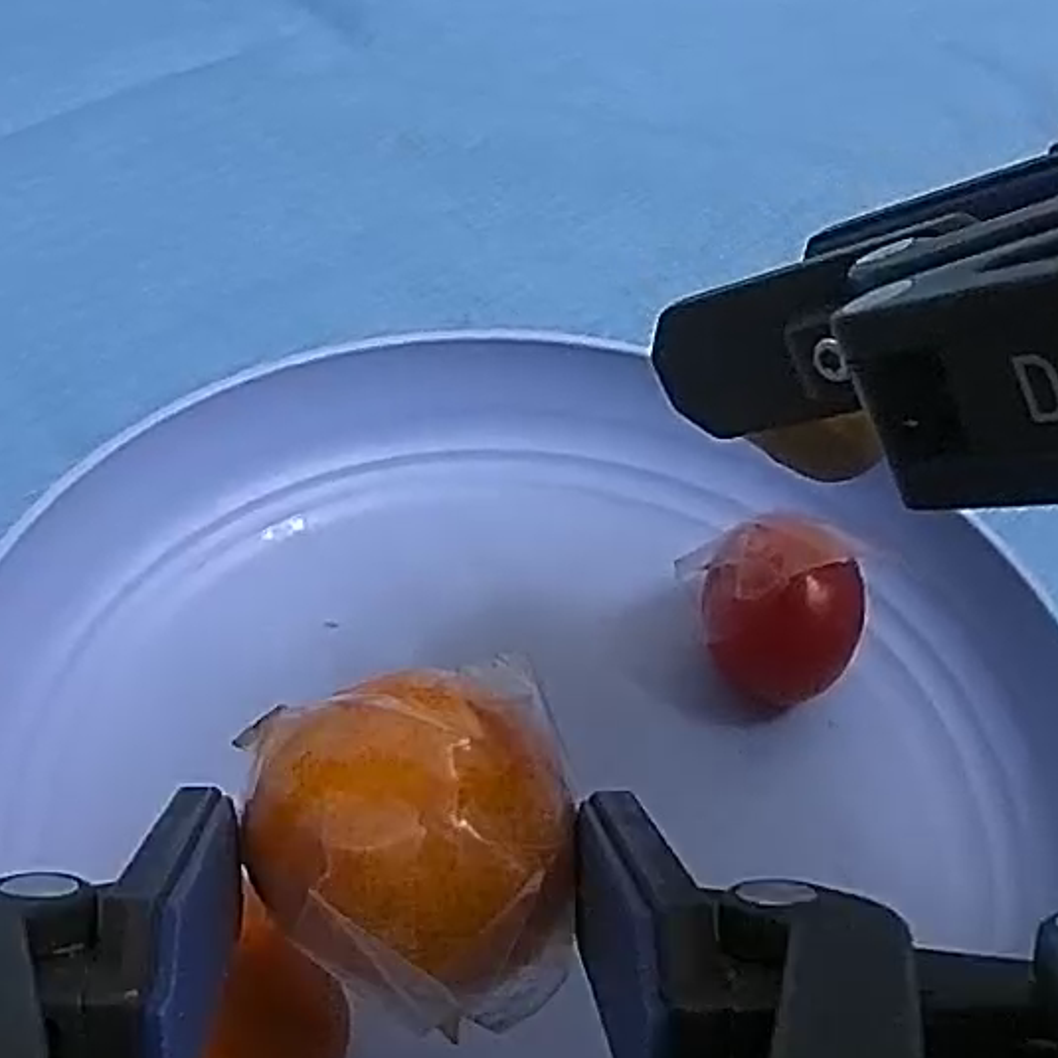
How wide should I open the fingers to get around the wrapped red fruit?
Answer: Approx. 3.1 centimetres
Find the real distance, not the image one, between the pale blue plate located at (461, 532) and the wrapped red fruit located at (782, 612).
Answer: Approx. 6.5 centimetres
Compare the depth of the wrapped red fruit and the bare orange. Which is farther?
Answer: The wrapped red fruit
